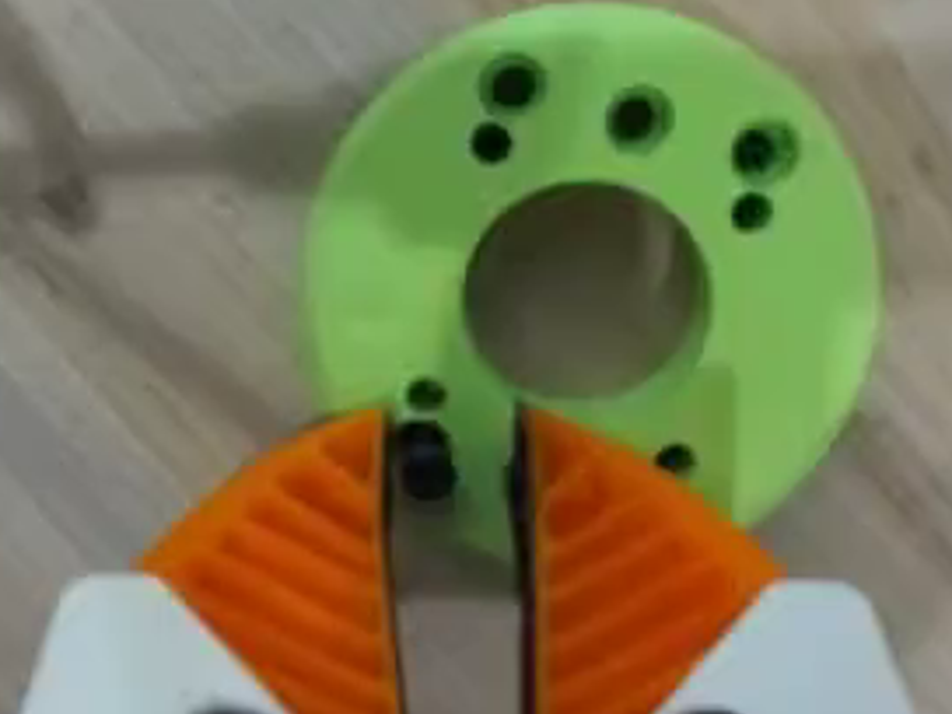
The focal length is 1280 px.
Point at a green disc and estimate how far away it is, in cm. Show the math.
Position in the image: (505, 120)
Endpoints: (307, 309), (873, 235)
Span in the image = √((873 - 307)² + (309 - 235)²) = 571 px
Physical span ≈ 8.5 cm
Distance = focal length · physical span / span in the image = 1280 · 8.5 / 571 = 19.1 cm
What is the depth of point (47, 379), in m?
0.223
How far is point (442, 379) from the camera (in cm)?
19.3
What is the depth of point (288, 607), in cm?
15.7
